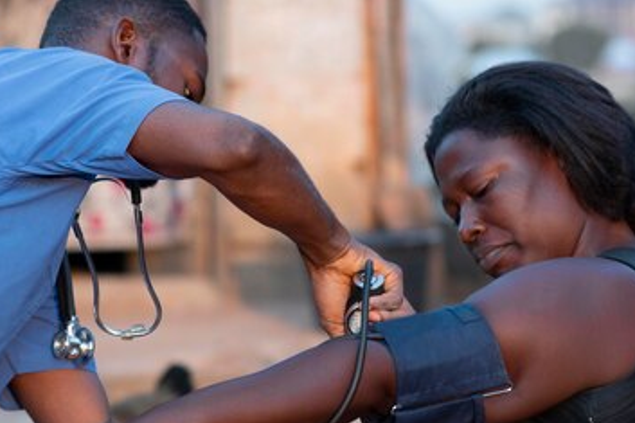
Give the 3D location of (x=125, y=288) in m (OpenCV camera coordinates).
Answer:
(-1.05, 0.42, 8.84)

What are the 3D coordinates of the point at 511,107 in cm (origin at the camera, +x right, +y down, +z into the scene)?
(29, -16, 245)

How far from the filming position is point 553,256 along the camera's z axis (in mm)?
2430

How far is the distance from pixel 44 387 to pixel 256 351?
4.69 meters

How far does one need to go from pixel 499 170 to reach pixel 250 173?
0.41 metres

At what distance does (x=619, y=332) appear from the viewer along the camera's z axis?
2.28 metres

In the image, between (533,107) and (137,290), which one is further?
(137,290)

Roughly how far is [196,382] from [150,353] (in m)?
1.08

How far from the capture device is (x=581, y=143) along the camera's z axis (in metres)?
2.39

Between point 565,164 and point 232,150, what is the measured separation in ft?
1.74

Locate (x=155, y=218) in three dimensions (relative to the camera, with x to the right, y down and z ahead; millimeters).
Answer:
(-919, 41, 9221)

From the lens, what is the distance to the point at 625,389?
228 cm

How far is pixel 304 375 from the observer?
2.19 meters

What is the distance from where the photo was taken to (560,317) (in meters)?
2.22

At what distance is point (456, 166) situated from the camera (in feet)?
8.11

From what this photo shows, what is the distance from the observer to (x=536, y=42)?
43.0 m

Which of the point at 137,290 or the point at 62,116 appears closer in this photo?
the point at 62,116

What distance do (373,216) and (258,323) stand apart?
1.09 m

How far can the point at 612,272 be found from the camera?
2.30 metres

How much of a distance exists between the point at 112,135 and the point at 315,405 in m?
0.45

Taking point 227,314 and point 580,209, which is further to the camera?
point 227,314
